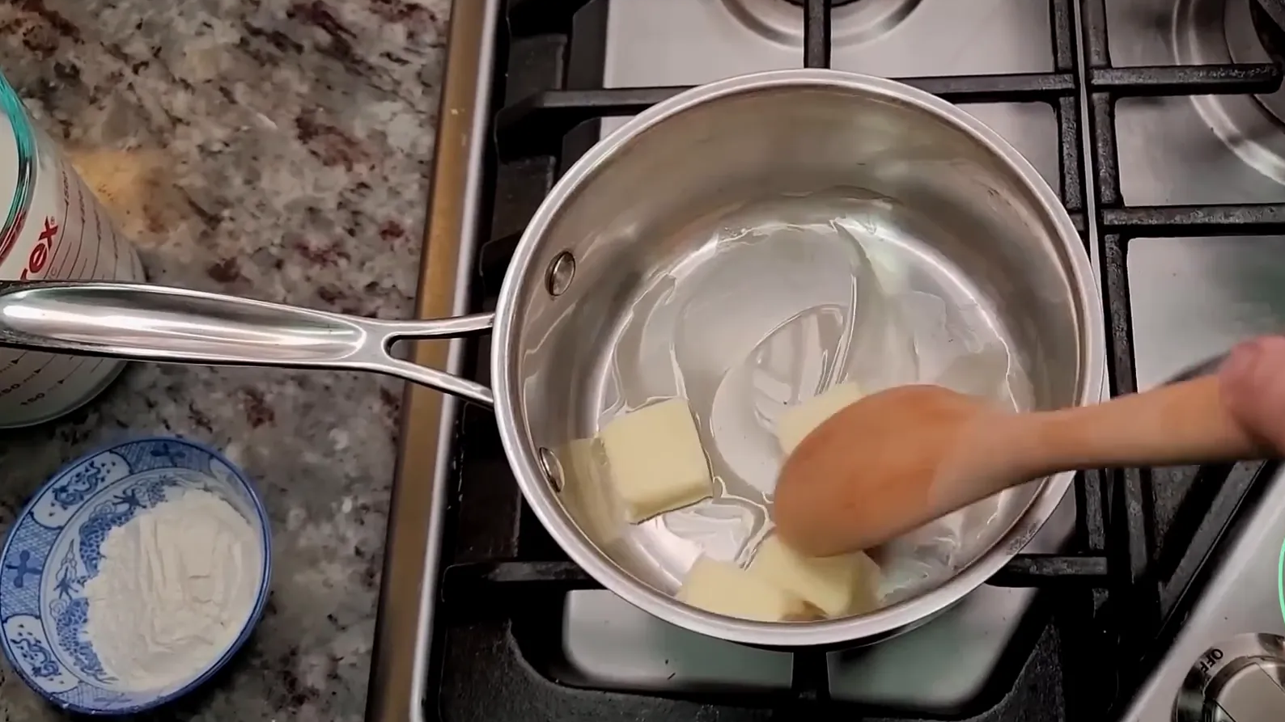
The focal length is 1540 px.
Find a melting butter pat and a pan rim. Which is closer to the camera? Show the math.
Melting butter pat: pixel (820, 577), depth ~ 50.0 cm
Pan rim: pixel (827, 629), depth ~ 42.4 cm
Compare the depths: 42.4 < 50.0
Closer: pan rim
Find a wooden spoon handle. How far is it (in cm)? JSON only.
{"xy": [1167, 422], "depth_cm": 36.3}
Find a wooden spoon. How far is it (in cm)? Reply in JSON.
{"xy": [996, 450], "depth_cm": 41.4}
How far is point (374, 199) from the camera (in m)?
0.57
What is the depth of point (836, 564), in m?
0.50
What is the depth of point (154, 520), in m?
0.52
